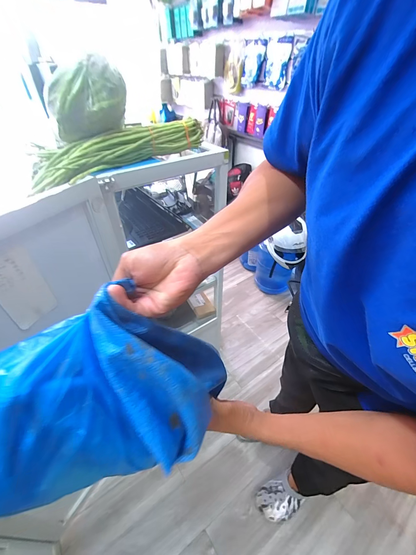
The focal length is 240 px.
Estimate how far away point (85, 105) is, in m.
0.49
